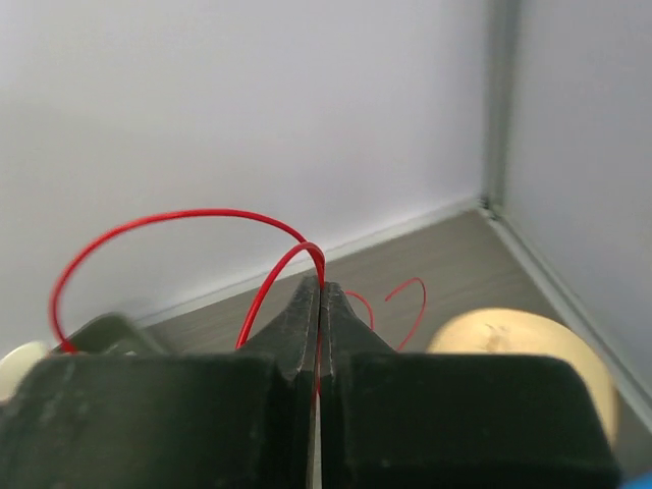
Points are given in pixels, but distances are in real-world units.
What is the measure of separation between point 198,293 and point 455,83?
525 millimetres

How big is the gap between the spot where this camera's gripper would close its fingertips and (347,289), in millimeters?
473

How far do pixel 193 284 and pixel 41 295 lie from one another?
22.9 centimetres

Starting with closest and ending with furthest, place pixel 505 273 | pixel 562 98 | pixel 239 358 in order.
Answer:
pixel 239 358, pixel 562 98, pixel 505 273

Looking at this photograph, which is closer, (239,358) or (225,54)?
(239,358)

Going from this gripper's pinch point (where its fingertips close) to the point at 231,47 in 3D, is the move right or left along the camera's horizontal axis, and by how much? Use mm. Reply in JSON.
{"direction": "left", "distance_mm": 105}

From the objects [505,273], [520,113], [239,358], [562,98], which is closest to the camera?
[239,358]

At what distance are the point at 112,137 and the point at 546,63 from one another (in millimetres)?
513

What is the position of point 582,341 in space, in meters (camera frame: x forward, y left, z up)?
(0.450, -0.290, -0.111)

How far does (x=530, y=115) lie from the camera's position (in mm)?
505

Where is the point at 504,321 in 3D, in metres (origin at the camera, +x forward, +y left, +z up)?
(0.499, -0.223, -0.097)

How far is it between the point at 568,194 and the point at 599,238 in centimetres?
6.4

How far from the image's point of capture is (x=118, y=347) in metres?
0.627

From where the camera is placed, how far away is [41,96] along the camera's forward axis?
435 millimetres

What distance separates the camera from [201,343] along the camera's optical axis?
2.049 ft

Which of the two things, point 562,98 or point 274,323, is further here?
point 562,98

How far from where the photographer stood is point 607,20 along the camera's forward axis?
1.138 feet

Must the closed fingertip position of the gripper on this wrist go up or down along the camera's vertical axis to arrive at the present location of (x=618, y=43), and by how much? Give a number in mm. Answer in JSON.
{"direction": "up", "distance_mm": 192}

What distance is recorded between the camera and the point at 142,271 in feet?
2.080

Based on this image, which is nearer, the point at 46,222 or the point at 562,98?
the point at 562,98

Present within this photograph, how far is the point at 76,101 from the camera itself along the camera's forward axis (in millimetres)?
446

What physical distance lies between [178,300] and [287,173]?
30.8cm

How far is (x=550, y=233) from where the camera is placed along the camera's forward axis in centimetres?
55.4

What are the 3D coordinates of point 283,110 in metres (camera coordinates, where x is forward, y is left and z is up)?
(0.507, 0.056, 0.170)

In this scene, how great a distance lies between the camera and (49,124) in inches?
17.95

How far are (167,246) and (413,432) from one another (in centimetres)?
63.3

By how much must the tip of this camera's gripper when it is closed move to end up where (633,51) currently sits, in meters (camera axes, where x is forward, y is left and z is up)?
(0.184, -0.260, 0.180)
